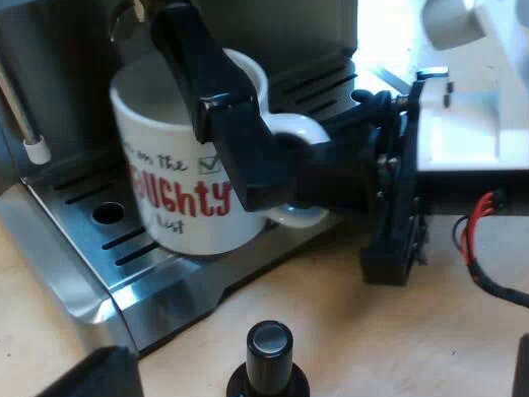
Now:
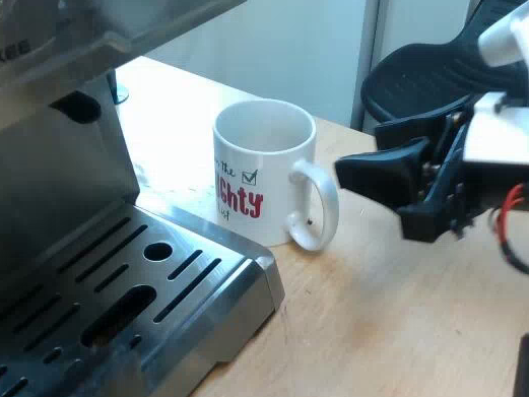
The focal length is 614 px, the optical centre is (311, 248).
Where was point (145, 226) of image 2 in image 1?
[355, 76]
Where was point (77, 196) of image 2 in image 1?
[310, 35]
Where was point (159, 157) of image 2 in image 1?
[374, 32]
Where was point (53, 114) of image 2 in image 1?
out of view
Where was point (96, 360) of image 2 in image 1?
on the gripper
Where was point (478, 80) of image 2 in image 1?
out of view
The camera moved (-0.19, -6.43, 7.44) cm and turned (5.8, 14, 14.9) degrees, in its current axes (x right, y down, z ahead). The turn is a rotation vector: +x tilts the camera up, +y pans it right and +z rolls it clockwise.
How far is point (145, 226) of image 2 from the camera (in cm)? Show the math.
Same point in image 1: (355, 76)
Lens distortion: small
Corrected for the turn = (355, 76) rotated by (-5.8, -14, -14.9) degrees = (168, 152)
Disparity in y = 152 - 226 = -74 px
Pixels from centre = 152 - 248 = -96 px
Depth = (focal length * move down - pixels from centre * move ahead) / disparity = (614 * (-6.43) - (-96) * 7.44) / (-74) = (-3948.02 - (-714.24)) / (-74) = -3233.78 / (-74) = 43.7 cm
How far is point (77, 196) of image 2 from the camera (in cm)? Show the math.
Same point in image 1: (310, 35)
Lens distortion: small
Corrected for the turn = (310, 35) rotated by (-5.8, -14, -14.9) degrees = (112, 122)
Disparity in y = 122 - 196 = -74 px
Pixels from centre = 122 - 248 = -126 px
Depth = (focal length * move down - pixels from centre * move ahead) / disparity = (614 * (-6.43) - (-126) * 7.44) / (-74) = (-3948.02 - (-937.44)) / (-74) = -3010.58 / (-74) = 40.7 cm
